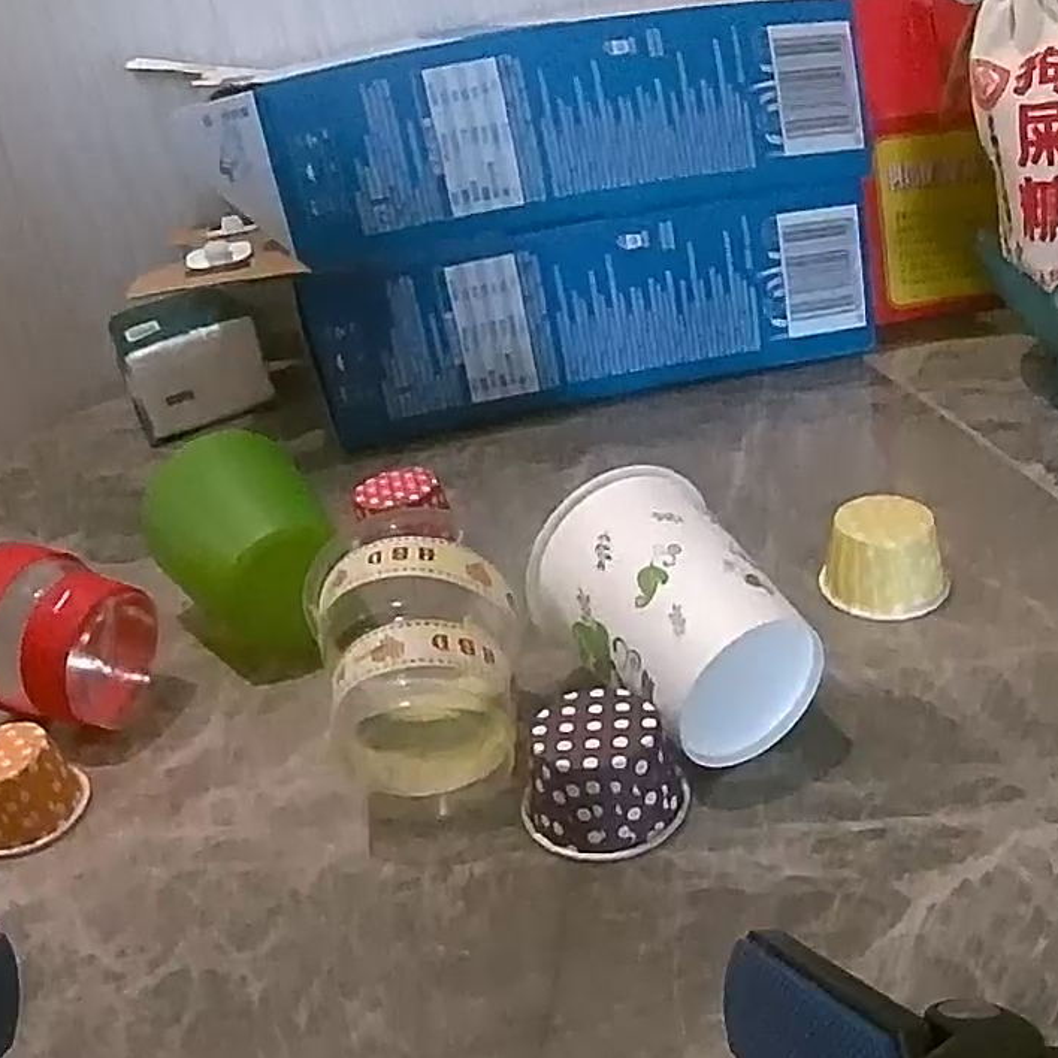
Operator: To move the view from the white paper cup located at x=665, y=610 over to the green plastic cup located at x=236, y=544, should the frame pan left or right? Format: JSON
Robot: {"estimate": "left"}
Operator: A curtain drawn across the picture starting from the left side would cover which first, the white paper cup located at x=665, y=610 or the green plastic cup located at x=236, y=544? Format: JSON
Robot: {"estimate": "the green plastic cup"}
